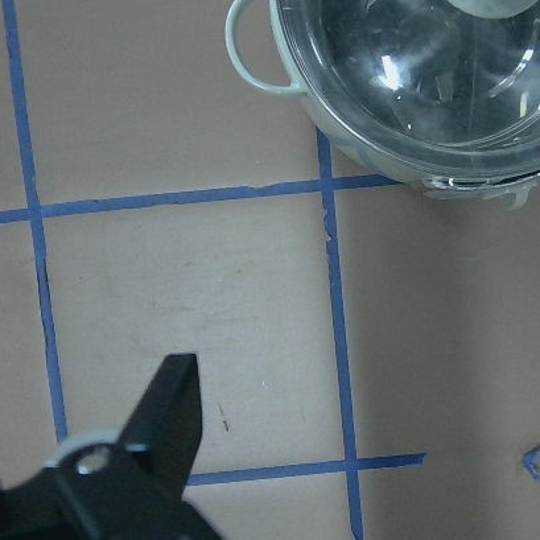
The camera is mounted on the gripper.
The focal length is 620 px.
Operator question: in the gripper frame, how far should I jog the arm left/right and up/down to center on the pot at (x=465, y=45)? Right 7.3 cm and up 10.4 cm
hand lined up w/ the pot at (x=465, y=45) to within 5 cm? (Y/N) N
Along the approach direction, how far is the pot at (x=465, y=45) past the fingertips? Approx. 32.2 cm
